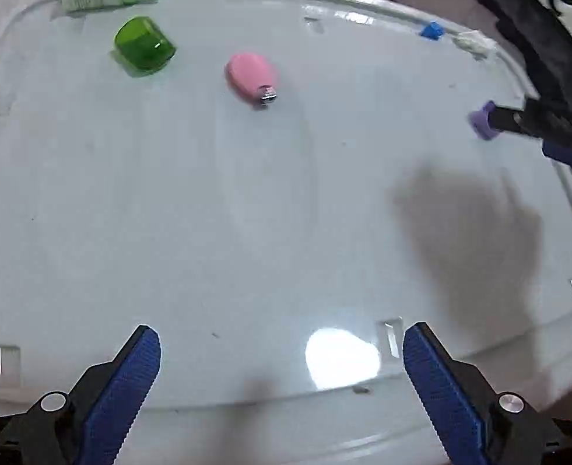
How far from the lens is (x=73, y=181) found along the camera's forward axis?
0.19 meters

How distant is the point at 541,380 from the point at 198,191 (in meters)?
0.30

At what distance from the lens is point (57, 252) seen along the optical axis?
17.4 centimetres

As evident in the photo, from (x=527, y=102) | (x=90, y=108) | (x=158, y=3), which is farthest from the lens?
(x=158, y=3)

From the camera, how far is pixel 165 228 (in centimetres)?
19.7

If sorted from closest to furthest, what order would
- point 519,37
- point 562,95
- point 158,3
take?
point 158,3 → point 562,95 → point 519,37

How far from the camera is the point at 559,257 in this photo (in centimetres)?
27.4

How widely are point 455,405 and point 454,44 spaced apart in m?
0.43

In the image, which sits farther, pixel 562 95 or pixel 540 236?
pixel 562 95

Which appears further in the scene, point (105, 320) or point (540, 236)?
point (540, 236)

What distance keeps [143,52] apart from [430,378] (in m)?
0.27

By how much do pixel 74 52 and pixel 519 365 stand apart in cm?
43.2

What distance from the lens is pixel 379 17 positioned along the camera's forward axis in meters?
0.34

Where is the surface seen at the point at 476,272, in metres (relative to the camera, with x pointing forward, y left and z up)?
(0.240, -0.142, -0.029)

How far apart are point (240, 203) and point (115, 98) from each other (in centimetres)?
12.3

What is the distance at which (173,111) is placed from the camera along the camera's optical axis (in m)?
0.23

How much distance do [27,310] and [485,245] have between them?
12.47 inches

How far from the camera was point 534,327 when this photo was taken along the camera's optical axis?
0.772 ft

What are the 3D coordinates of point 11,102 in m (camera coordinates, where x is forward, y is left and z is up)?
(0.200, 0.209, 0.100)

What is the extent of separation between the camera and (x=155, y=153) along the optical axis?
21.4cm

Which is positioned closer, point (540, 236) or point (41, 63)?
point (41, 63)

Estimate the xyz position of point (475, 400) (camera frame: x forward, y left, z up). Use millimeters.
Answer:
(71, -46, -40)

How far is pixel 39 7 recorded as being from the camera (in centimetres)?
24.3
